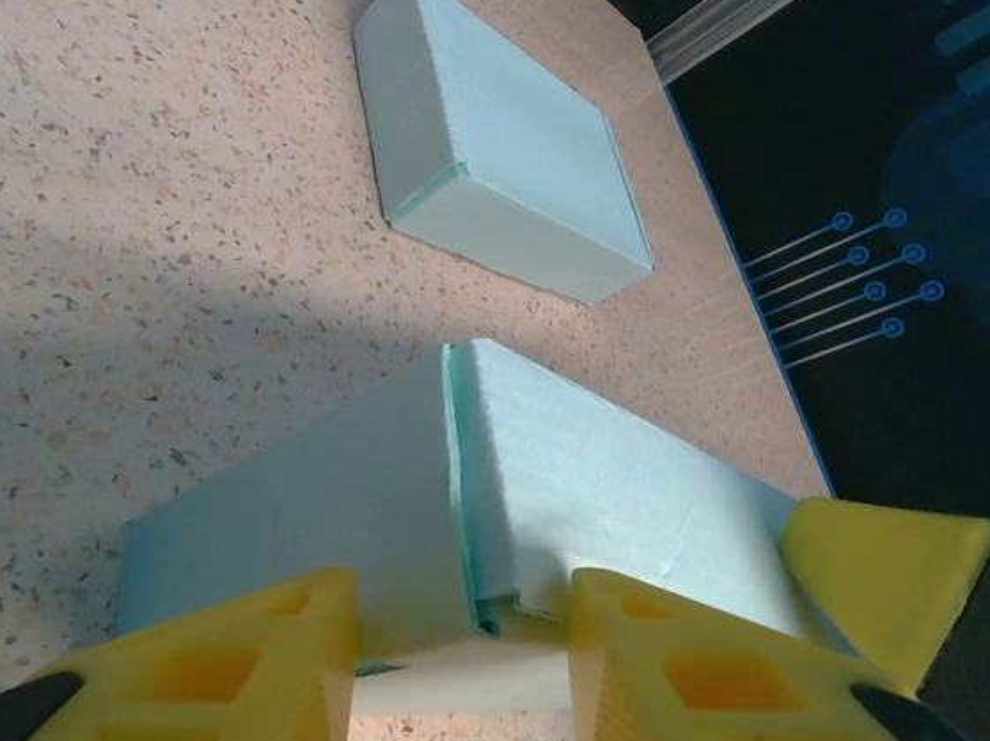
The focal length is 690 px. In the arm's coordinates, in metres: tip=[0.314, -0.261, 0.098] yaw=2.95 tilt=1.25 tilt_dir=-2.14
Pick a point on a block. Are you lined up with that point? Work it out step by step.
Block: at (497, 165)
Spot straight below the gripper: (461, 608)
Error right in the picture ≈ 0.068 m
Error up in the picture ≈ 0.188 m
Picture right, in the arm's axes = (cos(yaw), sin(yaw)) = (cos(2.95), sin(2.95)) = (-0.982, 0.190)
Picture up, in the arm's axes = (-sin(yaw), cos(yaw)) = (-0.190, -0.982)
Move = error right · picture right + error up · picture up = 0.068 · (-0.982, 0.190) + 0.188 · (-0.190, -0.982) = (-0.102, -0.172) m
Goal = tip + move = (0.314, -0.261) + (-0.102, -0.172) = (0.212, -0.433) m
Length of the move = √((-0.102)² + (-0.172)²) = 0.200 m
Lined up (within 0.02 m)? 0.200 ≥ 0.02, so no
